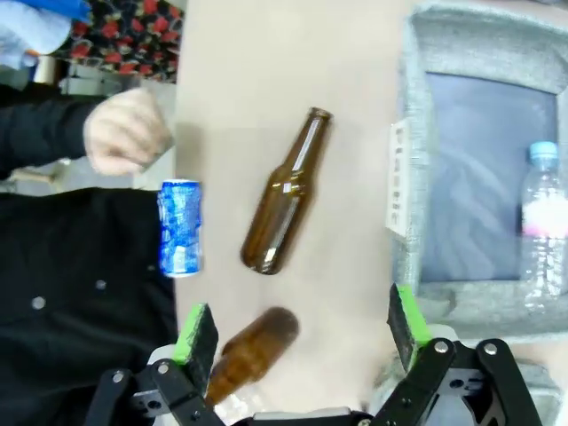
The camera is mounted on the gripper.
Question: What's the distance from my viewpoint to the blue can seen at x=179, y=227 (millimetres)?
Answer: 397 millimetres

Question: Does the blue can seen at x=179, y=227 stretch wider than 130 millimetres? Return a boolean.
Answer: false

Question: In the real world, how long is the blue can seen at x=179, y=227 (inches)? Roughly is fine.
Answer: 5 inches

